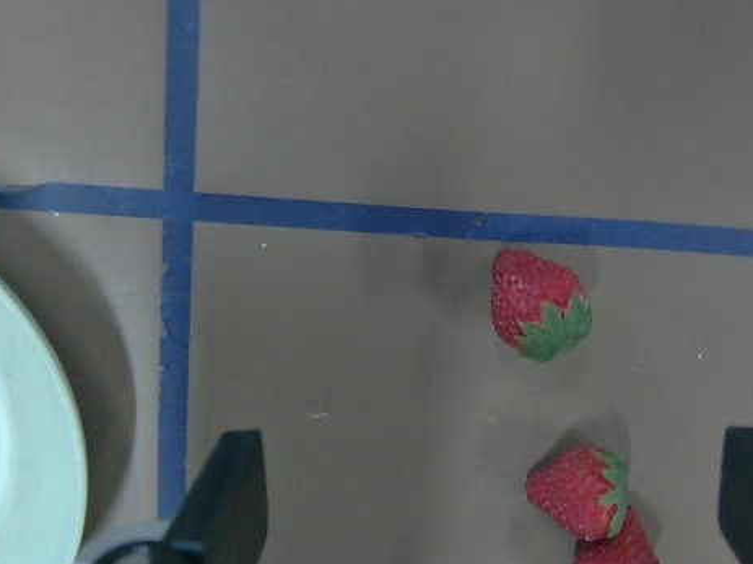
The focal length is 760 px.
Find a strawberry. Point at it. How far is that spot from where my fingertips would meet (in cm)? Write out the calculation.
Where the fingertips would meet: pixel (490, 452), depth ≈ 15.9 cm
Strawberry: pixel (540, 309), depth ≈ 24.2 cm
Ahead = object depth − fingertip depth = 24.2 − 15.9 = 8.3 cm
Right of the fingertips ≈ 2.2 cm
Down from the fingertips ≈ -2.5 cm
Distance = √(ahead² + right² + down²) = √(8.3² + 2.2² + (-2.5)²) = 8.9 cm
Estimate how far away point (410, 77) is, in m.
0.24
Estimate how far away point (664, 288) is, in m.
0.27
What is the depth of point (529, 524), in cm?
29.1
